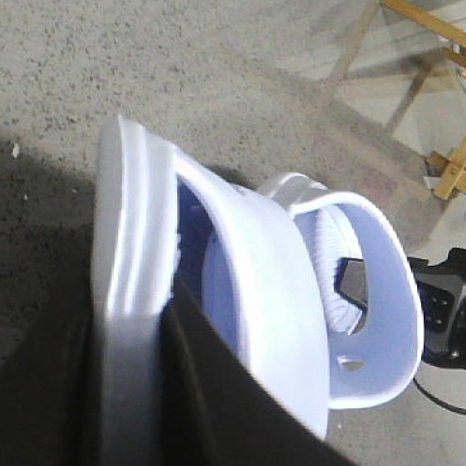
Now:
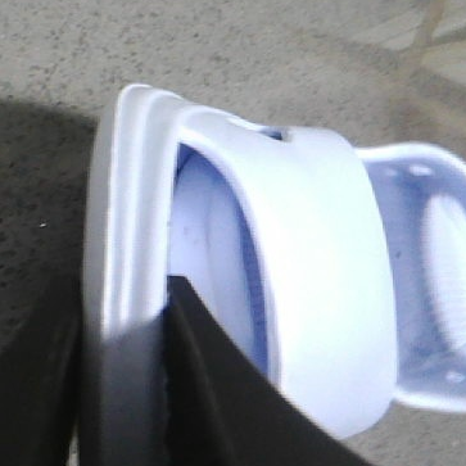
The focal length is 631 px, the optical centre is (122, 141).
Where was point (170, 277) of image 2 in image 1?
moved
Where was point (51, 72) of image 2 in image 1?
[43, 65]
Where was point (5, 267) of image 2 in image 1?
out of view
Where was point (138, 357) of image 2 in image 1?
moved
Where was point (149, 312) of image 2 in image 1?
moved
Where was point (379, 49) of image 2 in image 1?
[305, 77]
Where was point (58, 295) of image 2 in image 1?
on the gripper
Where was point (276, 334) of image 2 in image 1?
[237, 289]
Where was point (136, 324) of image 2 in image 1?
moved
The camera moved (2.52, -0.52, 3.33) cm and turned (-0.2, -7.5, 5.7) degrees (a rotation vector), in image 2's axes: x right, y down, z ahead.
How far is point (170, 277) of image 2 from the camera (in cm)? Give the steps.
Match in image 1: it moved, so can't triangulate
Estimated depth ≈ 11.3 cm
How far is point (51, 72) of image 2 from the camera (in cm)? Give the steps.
Match in image 1: (43, 65)
Lens distortion: small
Without the rotation = (43, 65) rotated by (0.2, 7.5, -5.7) degrees = (119, 67)
Shift in x = 119 - 51 = 68 px
Pixels from centre = 119 - 122 = -3 px
Depth = (focal length · move right - pixels from centre · move ahead) / shift = (631 · 2.52 - (-3) · 3.33) / 68 = (1590.12 - (-9.99)) / 68 = 1600.11 / 68 = 23.5 cm
